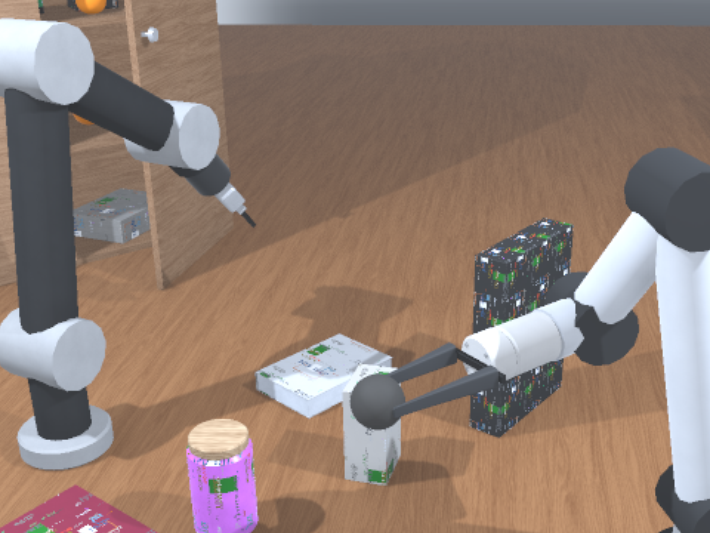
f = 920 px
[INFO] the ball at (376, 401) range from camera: 0.92 m.
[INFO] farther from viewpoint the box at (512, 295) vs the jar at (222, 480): The box.
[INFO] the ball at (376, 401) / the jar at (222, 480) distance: 0.32 m.
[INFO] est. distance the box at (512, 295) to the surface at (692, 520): 0.41 m.
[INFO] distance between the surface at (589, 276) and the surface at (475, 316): 0.34 m.
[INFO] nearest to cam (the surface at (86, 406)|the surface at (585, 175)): The surface at (86, 406).
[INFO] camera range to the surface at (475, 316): 1.36 m.
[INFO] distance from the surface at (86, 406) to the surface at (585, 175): 1.71 m.
